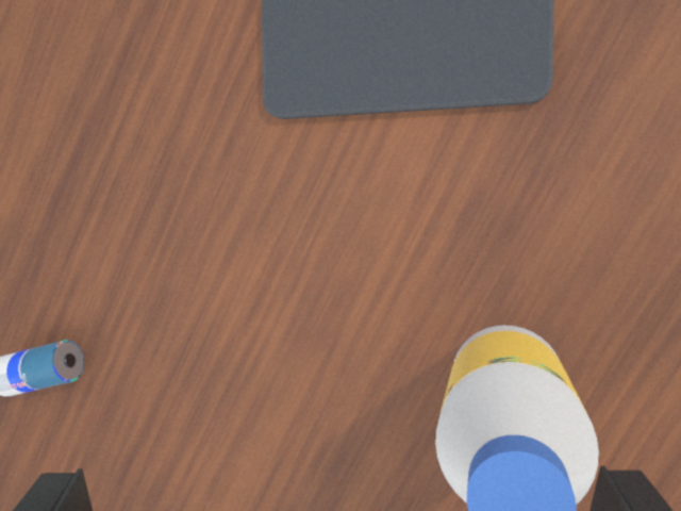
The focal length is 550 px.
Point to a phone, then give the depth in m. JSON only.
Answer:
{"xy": [403, 55], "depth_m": 0.281}

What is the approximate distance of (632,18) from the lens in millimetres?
261

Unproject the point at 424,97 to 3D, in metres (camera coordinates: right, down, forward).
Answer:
(0.043, -0.080, 0.280)

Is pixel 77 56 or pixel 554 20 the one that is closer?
pixel 554 20

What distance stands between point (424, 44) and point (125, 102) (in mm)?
183

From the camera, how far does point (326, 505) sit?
315 mm

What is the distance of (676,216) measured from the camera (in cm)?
26.0

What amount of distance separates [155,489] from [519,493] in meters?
0.262

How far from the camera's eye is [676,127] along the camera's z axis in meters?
0.258

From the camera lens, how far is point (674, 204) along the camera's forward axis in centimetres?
26.0

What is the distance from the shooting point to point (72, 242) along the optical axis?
35.0 cm

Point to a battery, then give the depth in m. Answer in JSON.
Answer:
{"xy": [40, 367], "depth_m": 0.330}

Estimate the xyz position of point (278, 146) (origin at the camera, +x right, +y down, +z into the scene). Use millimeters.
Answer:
(-35, -62, 311)

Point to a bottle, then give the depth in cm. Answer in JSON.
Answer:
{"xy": [514, 426], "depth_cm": 17.5}

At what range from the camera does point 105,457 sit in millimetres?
353

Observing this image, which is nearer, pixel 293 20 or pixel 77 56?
pixel 293 20

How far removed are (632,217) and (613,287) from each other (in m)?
0.035

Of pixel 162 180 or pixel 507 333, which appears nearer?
pixel 507 333

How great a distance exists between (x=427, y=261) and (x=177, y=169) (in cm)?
15.8

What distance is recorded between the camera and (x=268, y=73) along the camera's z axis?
11.85 inches
